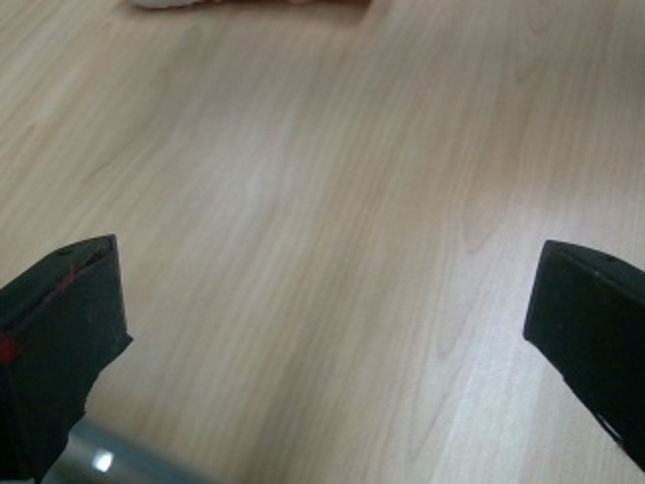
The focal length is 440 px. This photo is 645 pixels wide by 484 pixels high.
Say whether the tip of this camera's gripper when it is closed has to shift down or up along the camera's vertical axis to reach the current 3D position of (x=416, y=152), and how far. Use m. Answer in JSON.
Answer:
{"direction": "up", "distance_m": 0.061}

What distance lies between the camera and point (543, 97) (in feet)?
0.934

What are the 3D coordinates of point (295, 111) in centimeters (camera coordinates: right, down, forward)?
(-1.8, -8.3, 27.8)

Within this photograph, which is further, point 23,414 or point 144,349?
point 144,349

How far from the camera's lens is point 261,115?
276 mm

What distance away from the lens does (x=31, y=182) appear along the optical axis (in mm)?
255

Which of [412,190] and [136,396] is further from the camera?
[412,190]

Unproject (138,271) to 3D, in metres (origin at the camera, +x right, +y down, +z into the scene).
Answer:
(-0.102, 0.016, 0.234)

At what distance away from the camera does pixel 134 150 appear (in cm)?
26.5

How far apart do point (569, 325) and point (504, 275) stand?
16.2 cm

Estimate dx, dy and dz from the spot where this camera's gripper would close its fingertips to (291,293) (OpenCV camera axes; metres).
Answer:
(-0.016, 0.020, 0.117)

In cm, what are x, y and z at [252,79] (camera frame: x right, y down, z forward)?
(-4.7, -10.8, 28.8)

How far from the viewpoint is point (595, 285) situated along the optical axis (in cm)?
7.7

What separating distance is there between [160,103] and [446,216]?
194mm

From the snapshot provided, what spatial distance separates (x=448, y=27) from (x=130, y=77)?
221mm

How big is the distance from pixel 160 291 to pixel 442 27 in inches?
10.06

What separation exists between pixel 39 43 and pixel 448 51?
0.954ft

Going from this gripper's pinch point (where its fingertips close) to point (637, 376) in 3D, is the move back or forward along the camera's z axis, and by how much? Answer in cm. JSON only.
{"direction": "back", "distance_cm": 4.4}

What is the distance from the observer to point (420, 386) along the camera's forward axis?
0.215 meters

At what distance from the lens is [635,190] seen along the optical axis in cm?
26.0

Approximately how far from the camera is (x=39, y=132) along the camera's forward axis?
0.886 feet

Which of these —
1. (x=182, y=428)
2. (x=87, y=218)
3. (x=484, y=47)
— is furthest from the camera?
(x=484, y=47)

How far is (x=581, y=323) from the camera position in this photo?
0.264 feet

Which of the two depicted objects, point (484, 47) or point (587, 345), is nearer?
point (587, 345)

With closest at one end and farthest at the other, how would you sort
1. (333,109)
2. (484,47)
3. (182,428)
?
(182,428) < (333,109) < (484,47)

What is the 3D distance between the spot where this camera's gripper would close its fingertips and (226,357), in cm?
12.5

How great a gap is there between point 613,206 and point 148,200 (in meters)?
0.264
